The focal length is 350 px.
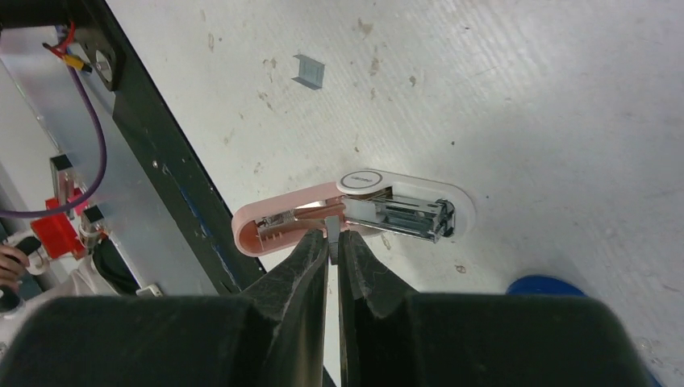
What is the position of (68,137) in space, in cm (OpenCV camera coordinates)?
(-49.0, -10.0, 62.5)

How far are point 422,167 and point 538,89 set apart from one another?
0.060 meters

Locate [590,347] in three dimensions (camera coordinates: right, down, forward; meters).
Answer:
(0.022, 0.014, 0.031)

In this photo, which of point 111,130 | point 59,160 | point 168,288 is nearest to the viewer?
point 111,130

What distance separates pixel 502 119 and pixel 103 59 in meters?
0.383

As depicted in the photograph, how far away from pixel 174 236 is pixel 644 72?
0.470m

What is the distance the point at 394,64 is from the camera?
15.4 centimetres

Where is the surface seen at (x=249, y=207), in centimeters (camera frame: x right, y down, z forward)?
(-4.3, 0.7, 16.7)

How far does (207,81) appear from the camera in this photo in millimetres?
257

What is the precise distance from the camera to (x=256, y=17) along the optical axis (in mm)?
197

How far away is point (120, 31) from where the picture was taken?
319 mm

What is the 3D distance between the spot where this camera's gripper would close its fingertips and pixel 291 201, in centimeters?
3.2

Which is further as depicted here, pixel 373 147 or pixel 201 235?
pixel 201 235

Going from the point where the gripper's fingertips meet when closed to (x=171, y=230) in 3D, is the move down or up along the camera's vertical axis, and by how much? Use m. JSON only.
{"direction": "down", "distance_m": 0.031}

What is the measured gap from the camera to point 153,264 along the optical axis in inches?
23.37

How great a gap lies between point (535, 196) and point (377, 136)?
0.076 metres

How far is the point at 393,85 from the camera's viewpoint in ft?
0.520

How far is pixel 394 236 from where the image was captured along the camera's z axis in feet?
0.647

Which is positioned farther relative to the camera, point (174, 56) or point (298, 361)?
point (174, 56)

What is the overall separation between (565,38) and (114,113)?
451 mm

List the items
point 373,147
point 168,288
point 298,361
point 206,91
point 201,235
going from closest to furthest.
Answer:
point 298,361, point 373,147, point 206,91, point 201,235, point 168,288

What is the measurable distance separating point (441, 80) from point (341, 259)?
0.275 feet

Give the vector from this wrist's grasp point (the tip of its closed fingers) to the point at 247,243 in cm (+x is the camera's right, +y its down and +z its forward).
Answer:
(-4.0, 0.5, 1.4)

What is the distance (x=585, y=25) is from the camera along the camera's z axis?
0.106 metres

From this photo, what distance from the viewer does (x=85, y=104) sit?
43.8 centimetres

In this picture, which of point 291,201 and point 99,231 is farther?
point 99,231

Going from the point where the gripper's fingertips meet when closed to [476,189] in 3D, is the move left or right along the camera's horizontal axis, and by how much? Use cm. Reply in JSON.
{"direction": "right", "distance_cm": 6.3}
